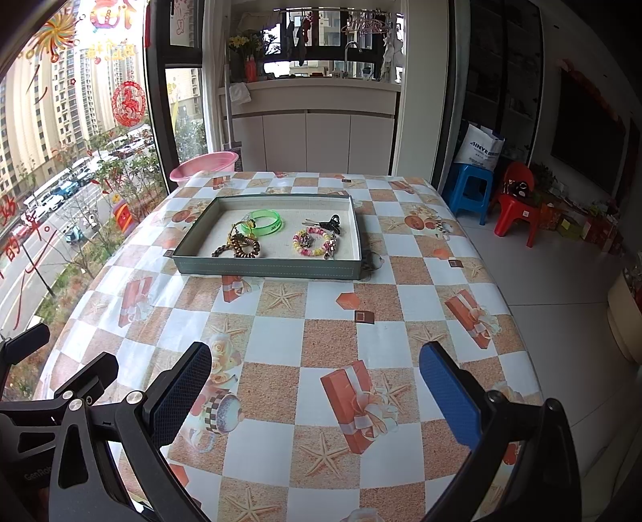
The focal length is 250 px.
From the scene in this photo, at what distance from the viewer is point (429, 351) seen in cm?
9.3

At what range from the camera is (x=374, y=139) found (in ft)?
4.71

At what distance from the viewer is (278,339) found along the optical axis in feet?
0.93

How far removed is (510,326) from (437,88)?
4.791 ft

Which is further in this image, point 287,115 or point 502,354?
point 287,115

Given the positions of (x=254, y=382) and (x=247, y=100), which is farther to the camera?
(x=247, y=100)

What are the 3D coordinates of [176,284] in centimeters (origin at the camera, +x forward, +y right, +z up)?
(35.0, -21.9, -1.6)

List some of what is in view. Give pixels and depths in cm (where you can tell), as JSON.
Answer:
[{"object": "beaded bracelet", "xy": [314, 242]}, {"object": "tray", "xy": [265, 270], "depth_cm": 35.2}, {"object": "green bangle", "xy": [263, 223]}, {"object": "table", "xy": [321, 321], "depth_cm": 30.5}, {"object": "dark coiled band", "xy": [245, 246]}]

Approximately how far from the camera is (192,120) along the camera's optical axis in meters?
1.30

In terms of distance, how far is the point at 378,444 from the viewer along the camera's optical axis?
19.2cm

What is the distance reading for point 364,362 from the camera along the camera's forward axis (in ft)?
0.86

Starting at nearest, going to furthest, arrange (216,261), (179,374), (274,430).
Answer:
(179,374)
(274,430)
(216,261)

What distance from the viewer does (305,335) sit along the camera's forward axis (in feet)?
0.95

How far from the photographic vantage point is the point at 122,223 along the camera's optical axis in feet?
2.95

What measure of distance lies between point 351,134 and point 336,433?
164.9 centimetres

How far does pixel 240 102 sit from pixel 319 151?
2.120 feet

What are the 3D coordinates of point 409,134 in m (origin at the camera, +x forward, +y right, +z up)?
(1.275, 0.590, 0.867)

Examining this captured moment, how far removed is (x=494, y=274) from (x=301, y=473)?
4.978 ft
